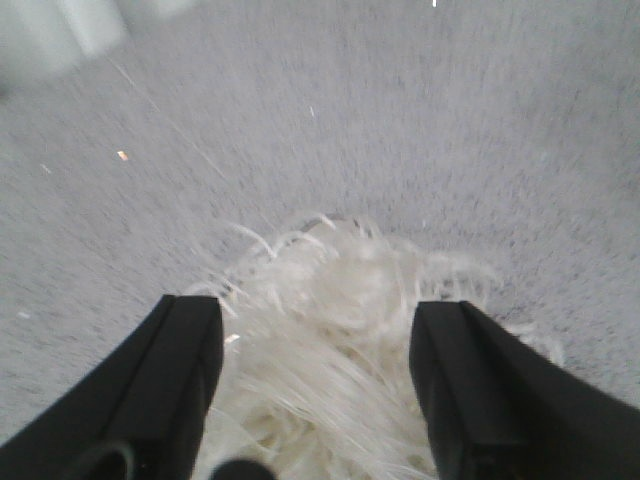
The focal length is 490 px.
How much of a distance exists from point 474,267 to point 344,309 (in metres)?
0.101

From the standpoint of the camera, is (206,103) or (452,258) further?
(206,103)

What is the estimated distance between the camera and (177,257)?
334 mm

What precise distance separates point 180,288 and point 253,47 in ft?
0.824

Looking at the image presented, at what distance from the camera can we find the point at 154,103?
16.71 inches

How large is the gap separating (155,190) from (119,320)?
103 millimetres

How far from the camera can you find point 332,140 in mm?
389

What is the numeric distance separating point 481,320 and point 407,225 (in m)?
0.243

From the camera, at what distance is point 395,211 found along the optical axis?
34.6cm

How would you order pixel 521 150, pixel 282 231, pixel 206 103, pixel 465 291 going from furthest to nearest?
pixel 206 103, pixel 521 150, pixel 282 231, pixel 465 291

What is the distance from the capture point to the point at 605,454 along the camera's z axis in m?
0.062

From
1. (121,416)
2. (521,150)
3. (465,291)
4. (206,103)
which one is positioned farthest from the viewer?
(206,103)

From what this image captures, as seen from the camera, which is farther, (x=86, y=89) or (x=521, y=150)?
(x=86, y=89)

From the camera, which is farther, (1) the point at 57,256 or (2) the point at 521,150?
(2) the point at 521,150

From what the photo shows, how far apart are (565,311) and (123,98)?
14.98 inches

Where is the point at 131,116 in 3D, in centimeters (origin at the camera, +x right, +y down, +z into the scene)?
(-16.0, -8.5, 41.6)

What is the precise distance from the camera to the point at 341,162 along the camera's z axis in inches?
14.74

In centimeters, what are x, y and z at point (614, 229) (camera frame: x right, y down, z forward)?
(19.5, 0.8, 32.8)

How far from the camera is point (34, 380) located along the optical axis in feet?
0.956

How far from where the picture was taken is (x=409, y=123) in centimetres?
39.5

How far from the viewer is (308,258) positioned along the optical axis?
0.937ft

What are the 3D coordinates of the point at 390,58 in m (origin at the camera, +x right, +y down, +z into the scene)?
(0.063, -0.143, 0.441)

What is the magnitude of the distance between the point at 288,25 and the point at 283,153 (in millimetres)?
166
